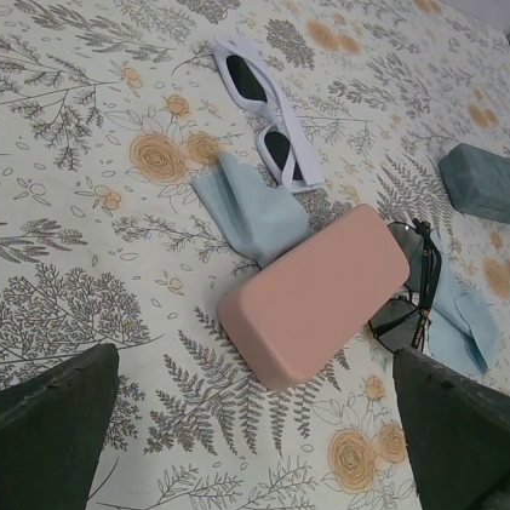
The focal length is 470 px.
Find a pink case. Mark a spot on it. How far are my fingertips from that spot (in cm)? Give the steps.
Where the fingertips would meet: pixel (252, 356), depth ≈ 14.9 cm
Pink case: pixel (290, 317), depth ≈ 28.3 cm
Ahead = object depth - fingertip depth = 28.3 - 14.9 = 13.4 cm
Right of the fingertips ≈ 2.1 cm
Down from the fingertips ≈ -0.6 cm
Total distance = sqrt(ahead^2 + right^2 + down^2) = sqrt(13.4^2 + 2.1^2 + (-0.6)^2) = 13.6 cm
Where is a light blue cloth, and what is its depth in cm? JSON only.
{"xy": [261, 218], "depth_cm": 32.8}
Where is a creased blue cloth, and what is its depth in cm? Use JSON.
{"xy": [465, 333], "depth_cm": 41.4}
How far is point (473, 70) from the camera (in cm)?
68.8
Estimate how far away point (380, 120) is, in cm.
49.2
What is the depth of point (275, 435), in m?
0.28
